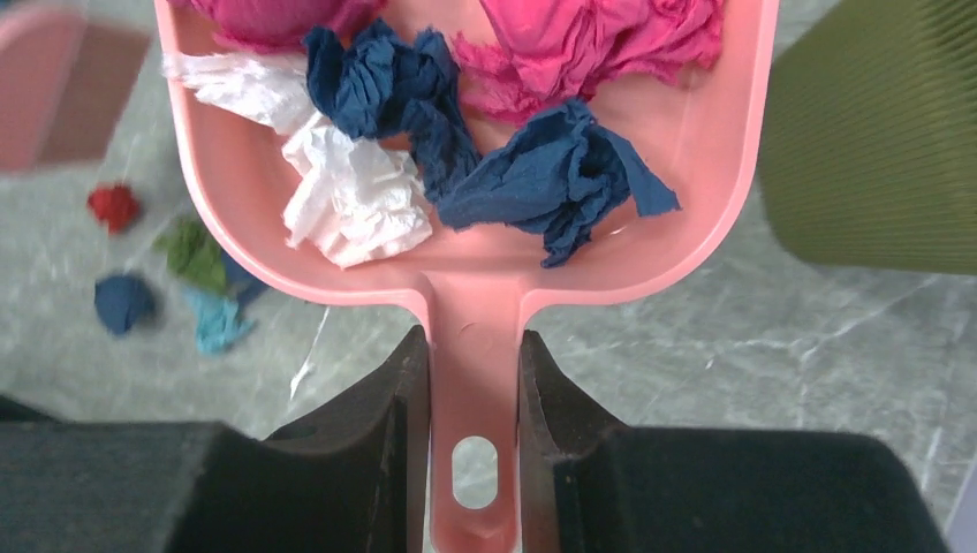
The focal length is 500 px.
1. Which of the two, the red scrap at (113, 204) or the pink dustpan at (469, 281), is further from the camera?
It would be the red scrap.
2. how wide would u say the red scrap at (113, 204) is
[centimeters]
Just about 3.7 cm.
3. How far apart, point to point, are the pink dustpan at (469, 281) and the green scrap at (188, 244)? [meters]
Roughly 0.405 m in a straight line.
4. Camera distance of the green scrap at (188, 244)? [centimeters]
Around 43.9 cm.
